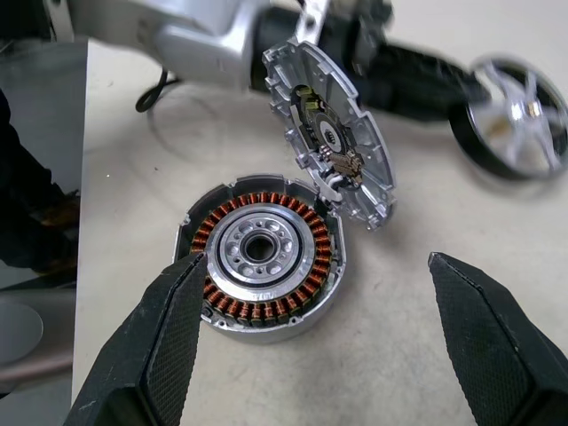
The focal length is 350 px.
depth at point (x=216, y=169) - 23.9 centimeters
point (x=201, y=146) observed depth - 25.1 centimeters
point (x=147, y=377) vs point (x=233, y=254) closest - Point (x=147, y=377)
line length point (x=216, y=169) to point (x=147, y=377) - 18.8 centimeters
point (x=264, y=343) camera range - 17.6 centimeters
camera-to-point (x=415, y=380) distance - 16.2 centimeters
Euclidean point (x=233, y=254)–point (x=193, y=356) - 9.2 centimeters
